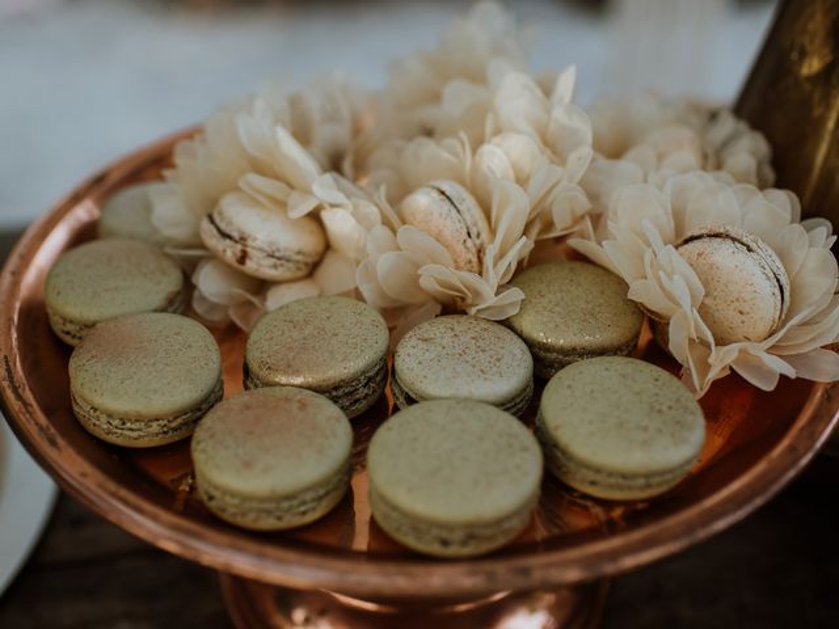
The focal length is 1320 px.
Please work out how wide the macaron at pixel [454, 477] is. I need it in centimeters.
4.5
